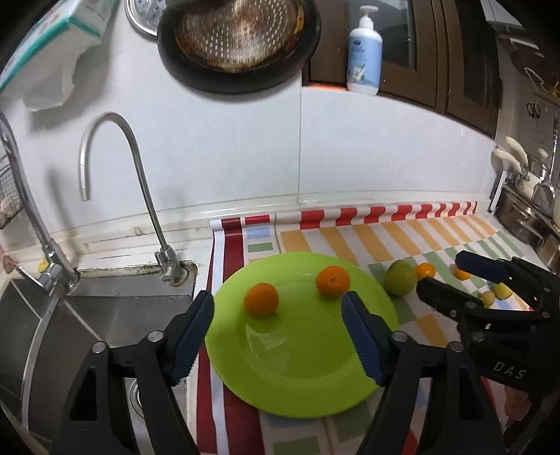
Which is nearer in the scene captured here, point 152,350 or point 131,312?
point 152,350

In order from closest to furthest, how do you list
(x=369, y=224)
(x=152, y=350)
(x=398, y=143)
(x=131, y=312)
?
1. (x=152, y=350)
2. (x=131, y=312)
3. (x=398, y=143)
4. (x=369, y=224)

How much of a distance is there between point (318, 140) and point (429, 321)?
0.320 meters

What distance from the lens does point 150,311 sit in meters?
0.267

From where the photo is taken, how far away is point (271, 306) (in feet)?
0.754

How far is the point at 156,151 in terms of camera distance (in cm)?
28.3

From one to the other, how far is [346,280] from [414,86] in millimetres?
461

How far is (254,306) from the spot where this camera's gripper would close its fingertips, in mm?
105

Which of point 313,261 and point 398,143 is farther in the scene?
point 398,143

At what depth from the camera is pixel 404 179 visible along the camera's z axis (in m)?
0.386

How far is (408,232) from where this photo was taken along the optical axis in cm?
38.4

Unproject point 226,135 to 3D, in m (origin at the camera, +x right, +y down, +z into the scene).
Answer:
(-0.077, -0.155, 0.293)

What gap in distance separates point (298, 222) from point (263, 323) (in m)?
0.202

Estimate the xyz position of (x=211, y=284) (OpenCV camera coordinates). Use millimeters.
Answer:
(-94, 66, 291)

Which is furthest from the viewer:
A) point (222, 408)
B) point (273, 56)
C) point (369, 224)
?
point (369, 224)

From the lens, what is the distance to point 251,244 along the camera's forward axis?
36.3cm

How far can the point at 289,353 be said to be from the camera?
20.4 centimetres

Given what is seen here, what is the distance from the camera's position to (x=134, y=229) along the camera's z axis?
1.114 ft

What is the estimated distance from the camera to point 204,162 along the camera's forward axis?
1.026 feet

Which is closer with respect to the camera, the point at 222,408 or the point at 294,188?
the point at 222,408

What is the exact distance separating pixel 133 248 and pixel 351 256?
15.84 inches

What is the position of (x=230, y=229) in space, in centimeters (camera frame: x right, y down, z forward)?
(-8.2, -1.5, 37.0)

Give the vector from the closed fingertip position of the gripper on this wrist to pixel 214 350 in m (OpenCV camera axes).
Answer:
(-0.064, 0.080, 0.060)

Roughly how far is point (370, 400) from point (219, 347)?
0.165 meters

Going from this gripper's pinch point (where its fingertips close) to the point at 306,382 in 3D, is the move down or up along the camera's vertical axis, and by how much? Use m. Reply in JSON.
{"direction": "down", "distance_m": 0.106}

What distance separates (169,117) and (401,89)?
0.460 meters

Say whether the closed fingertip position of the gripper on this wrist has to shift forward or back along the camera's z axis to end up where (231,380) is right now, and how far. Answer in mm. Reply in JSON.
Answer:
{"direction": "forward", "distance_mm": 35}
